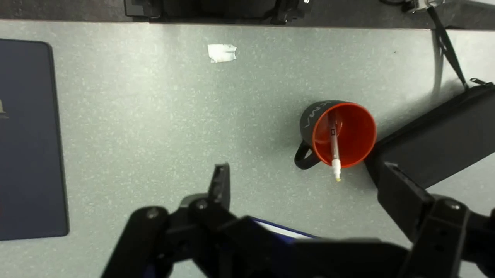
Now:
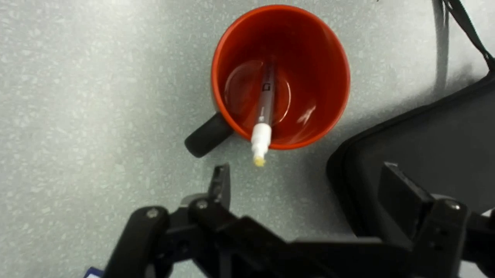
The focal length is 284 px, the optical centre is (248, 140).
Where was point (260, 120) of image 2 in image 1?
[335, 157]
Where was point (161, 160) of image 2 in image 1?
[274, 163]
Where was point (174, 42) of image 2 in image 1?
[275, 101]
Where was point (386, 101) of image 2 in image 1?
[399, 113]
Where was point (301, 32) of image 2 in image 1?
[351, 107]
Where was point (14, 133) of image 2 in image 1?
[204, 159]
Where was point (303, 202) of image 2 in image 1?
[349, 175]
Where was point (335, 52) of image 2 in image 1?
[368, 118]
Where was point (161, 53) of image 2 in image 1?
[269, 108]
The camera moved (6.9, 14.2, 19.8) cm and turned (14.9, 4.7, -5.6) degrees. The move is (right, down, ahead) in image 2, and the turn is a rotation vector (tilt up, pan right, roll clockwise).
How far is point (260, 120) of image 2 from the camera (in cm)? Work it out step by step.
Match in image 1: (335, 157)
Lens distortion: small
With the camera's turn undone = (335, 157) rotated by (-14.9, -4.7, 5.6) degrees = (308, 241)
Shift in y = 241 − 120 = 121 px
Pixels from centre = 241 − 140 = 101 px
Depth = (focal length × move down − pixels from centre × move ahead) / shift = (284 × 14.2 − 101 × 19.8) / 121 = (4032.8 − 1999.8) / 121 = 2033 / 121 = 16.8 cm
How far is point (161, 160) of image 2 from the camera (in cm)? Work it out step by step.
Match in image 1: (274, 163)
Lens distortion: small
With the camera's turn undone = (274, 163) rotated by (-14.9, -4.7, 5.6) degrees = (245, 242)
Shift in x = 245 − 161 = 84 px
Pixels from centre = 245 − 248 = -3 px
Depth = (focal length × move right − pixels from centre × move ahead) / shift = (284 × 6.9 − (-3) × 19.8) / 84 = (1959.6 − (-59.4)) / 84 = 2019 / 84 = 24.0 cm
